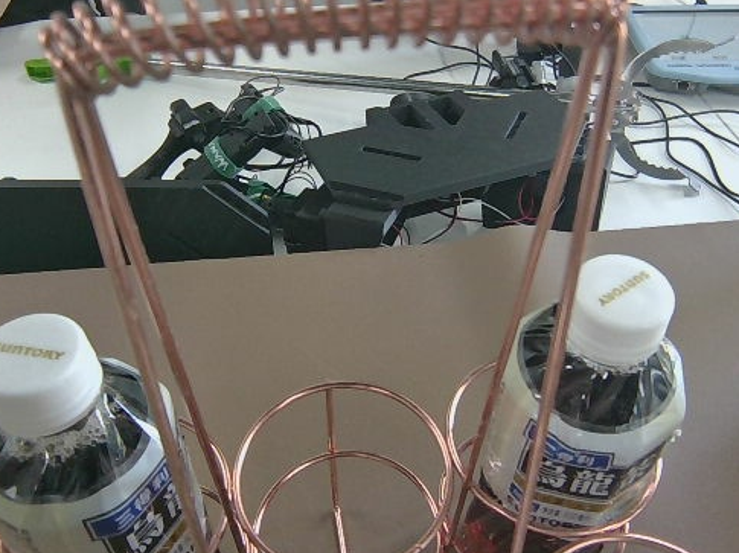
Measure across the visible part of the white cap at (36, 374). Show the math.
Physical size ≈ 3.3 cm
Edges: (10, 322), (64, 428)
Apparent size = √((64 − 10)² + (428 − 322)²) = 119 px
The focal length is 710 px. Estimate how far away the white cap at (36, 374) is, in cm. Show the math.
Distance = focal length × physical size / apparent size = 710 × 3.3 / 119 = 19.7 cm
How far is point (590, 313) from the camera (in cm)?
20.9
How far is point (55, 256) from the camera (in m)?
0.562
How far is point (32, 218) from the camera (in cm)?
53.8
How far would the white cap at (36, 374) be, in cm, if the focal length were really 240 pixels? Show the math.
Distance = focal length × physical size / apparent size = 240 × 3.3 / 119 = 6.7 cm
